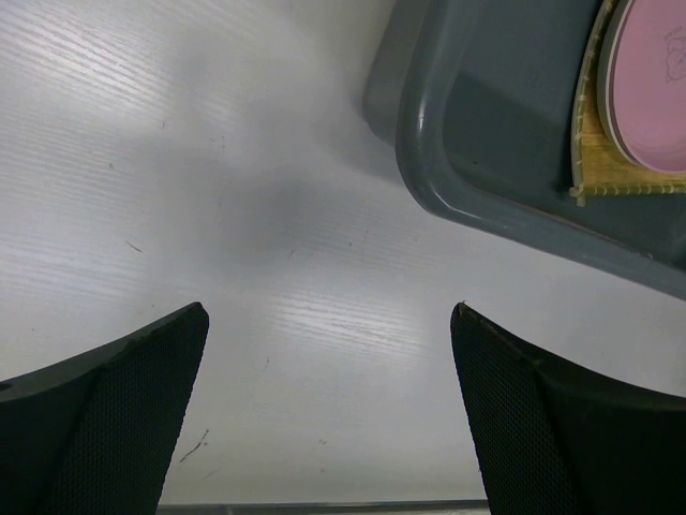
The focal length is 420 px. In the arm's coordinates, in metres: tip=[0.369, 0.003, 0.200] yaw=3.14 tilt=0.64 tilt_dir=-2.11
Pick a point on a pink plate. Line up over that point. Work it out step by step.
Pink plate: pixel (649, 67)
Where the gripper would land: (247, 203)
Gap right in the picture ≈ 0.354 m
Gap up in the picture ≈ 0.103 m
Picture right, in the arm's axes = (cos(yaw), sin(yaw)) = (cos(3.14), sin(3.14)) = (-1.000, 0.002)
Picture up, in the arm's axes = (-sin(yaw), cos(yaw)) = (-0.002, -1.000)
Move = gap right * picture right + gap up * picture up = 0.354 * (-1.000, 0.002) + 0.103 * (-0.002, -1.000) = (-0.354, -0.102) m
Goal = tip + move = (0.369, 0.003) + (-0.354, -0.102) = (0.015, -0.099) m
Length of the move = sqrt((-0.354)^2 + (-0.102)^2) = 0.368 m
Already lined up (within 0.02 m)? 0.368 >= 0.02, so no
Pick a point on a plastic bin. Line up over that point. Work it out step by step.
Plastic bin: pixel (473, 81)
Where the gripper would land: (247, 203)
Gap right in the picture ≈ 0.183 m
Gap up in the picture ≈ 0.088 m
Picture right, in the arm's axes = (cos(yaw), sin(yaw)) = (cos(3.14), sin(3.14)) = (-1.000, 0.002)
Picture up, in the arm's axes = (-sin(yaw), cos(yaw)) = (-0.002, -1.000)
Move = gap right * picture right + gap up * picture up = 0.183 * (-1.000, 0.002) + 0.088 * (-0.002, -1.000) = (-0.183, -0.088) m
Goal = tip + move = (0.369, 0.003) + (-0.183, -0.088) = (0.186, -0.085) m
Length of the move = sqrt((-0.183)^2 + (-0.088)^2) = 0.203 m
Already lined up (within 0.02 m)? 0.203 >= 0.02, so no
